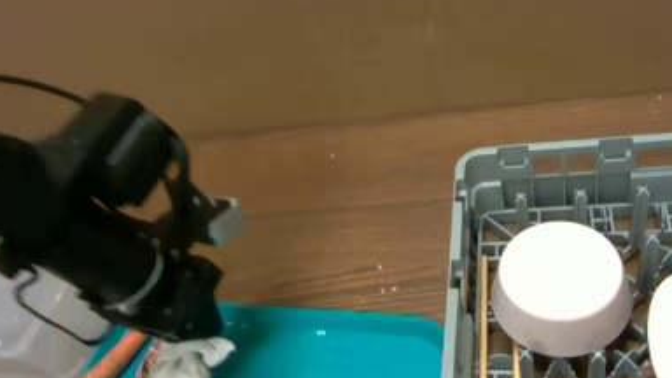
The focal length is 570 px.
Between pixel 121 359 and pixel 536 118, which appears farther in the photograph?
pixel 536 118

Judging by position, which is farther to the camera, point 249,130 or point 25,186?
point 249,130

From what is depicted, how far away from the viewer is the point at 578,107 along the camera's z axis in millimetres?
701

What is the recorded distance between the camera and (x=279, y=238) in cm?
70.7

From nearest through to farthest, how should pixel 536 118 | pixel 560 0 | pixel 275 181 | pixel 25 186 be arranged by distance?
pixel 25 186
pixel 560 0
pixel 536 118
pixel 275 181

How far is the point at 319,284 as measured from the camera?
63.6 cm

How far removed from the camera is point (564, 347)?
1.423 feet

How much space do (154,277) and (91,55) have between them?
1.707ft

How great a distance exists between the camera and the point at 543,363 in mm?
482

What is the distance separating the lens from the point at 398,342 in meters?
0.553

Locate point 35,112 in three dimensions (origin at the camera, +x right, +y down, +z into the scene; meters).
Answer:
(-0.488, -0.123, 0.968)

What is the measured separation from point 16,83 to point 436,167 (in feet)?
2.144

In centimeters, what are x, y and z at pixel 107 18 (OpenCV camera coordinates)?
(-29.8, -22.3, 77.8)

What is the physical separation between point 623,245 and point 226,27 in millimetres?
539

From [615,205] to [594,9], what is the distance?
0.227 meters

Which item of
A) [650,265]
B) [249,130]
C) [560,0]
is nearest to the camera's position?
[650,265]

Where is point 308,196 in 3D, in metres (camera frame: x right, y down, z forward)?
(-0.033, 0.011, 0.742)

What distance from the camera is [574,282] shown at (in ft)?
1.425

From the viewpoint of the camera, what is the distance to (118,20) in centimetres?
77.6

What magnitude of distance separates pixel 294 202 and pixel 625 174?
0.396m

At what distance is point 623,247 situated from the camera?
21.36 inches

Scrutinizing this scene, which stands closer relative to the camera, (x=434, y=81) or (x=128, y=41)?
(x=434, y=81)

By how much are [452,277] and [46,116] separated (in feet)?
2.545
